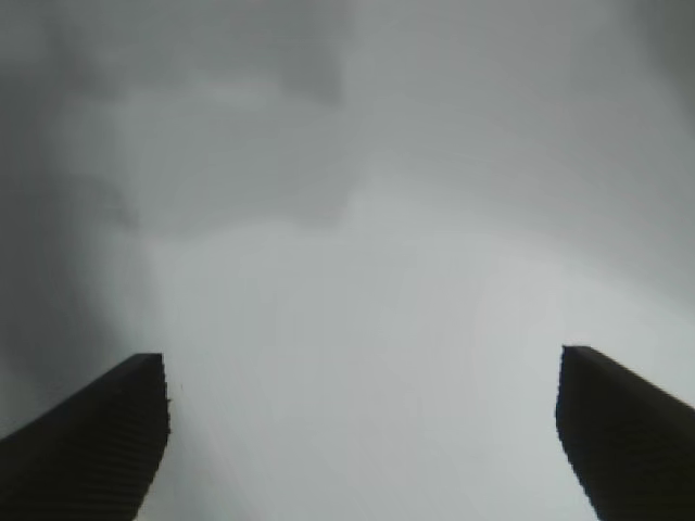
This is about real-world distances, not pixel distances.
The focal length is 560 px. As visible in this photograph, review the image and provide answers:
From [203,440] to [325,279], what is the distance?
0.12 m

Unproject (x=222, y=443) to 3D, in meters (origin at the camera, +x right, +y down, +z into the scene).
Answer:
(-0.076, 0.116, 0.330)

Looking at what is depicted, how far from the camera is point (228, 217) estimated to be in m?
0.31

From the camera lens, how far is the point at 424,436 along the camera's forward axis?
12.91 inches

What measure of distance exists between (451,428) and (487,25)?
0.737ft

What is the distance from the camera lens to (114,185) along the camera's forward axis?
0.30 meters

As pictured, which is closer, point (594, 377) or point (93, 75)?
point (594, 377)

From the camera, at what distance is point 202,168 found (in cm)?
30.0

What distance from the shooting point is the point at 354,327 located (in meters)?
0.32

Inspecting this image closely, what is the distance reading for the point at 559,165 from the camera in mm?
302

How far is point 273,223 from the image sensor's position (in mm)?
307

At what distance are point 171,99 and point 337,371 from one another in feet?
0.58

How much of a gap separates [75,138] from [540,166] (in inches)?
9.73

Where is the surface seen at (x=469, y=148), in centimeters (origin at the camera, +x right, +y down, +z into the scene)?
(6.5, -5.4, 30.0)

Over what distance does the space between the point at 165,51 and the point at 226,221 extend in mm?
93

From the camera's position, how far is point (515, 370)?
0.32m

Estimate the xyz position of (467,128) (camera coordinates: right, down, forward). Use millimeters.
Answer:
(63, -64, 298)

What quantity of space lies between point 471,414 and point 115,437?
0.26 meters

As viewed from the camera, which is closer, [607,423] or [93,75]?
[607,423]

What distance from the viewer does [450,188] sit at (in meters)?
0.30

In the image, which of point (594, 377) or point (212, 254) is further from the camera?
point (212, 254)
